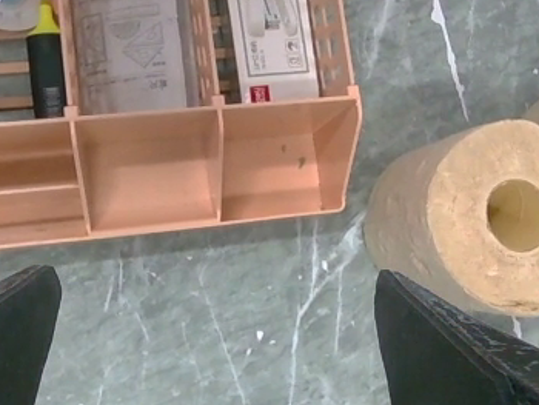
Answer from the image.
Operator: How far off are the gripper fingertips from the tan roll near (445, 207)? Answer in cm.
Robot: about 21.7 cm
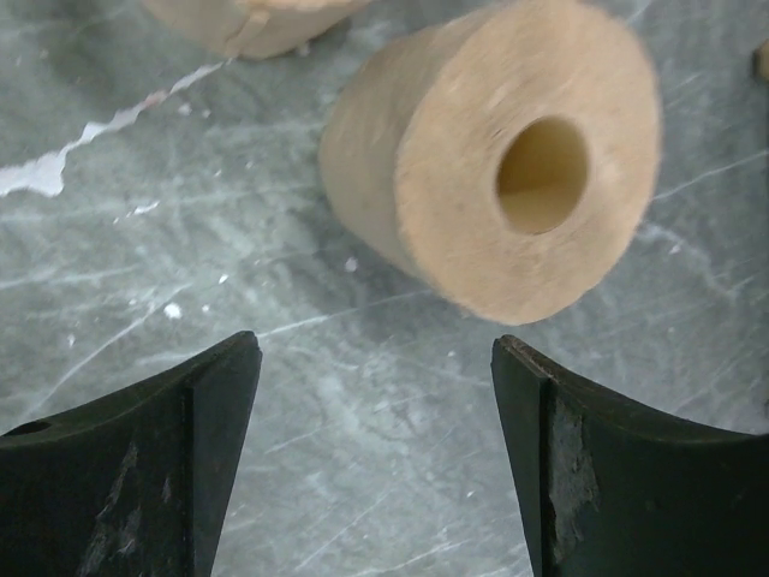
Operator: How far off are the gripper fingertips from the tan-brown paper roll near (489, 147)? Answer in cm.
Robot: about 7.0 cm
